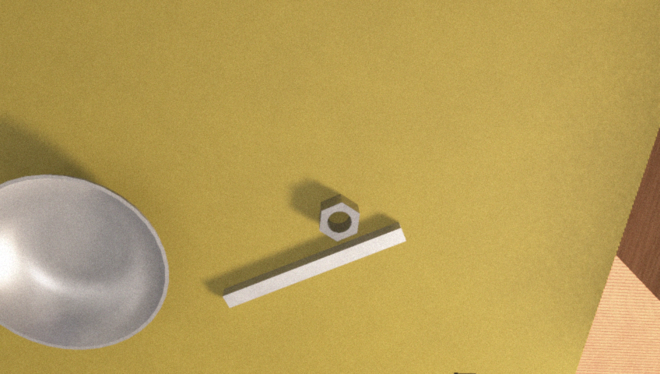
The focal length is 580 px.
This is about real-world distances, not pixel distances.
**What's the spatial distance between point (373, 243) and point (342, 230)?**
Approximately 3 cm

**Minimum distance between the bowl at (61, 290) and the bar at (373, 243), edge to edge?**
Approximately 6 cm

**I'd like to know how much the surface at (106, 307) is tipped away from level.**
Approximately 40 degrees

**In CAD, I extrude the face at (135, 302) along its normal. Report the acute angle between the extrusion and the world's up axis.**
Approximately 48 degrees

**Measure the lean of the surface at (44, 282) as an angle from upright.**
Approximately 59 degrees

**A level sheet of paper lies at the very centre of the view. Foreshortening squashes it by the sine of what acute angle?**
Approximately 65 degrees

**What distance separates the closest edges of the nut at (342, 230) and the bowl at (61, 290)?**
Approximately 13 cm

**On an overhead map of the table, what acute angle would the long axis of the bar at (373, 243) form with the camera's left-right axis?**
Approximately 23 degrees

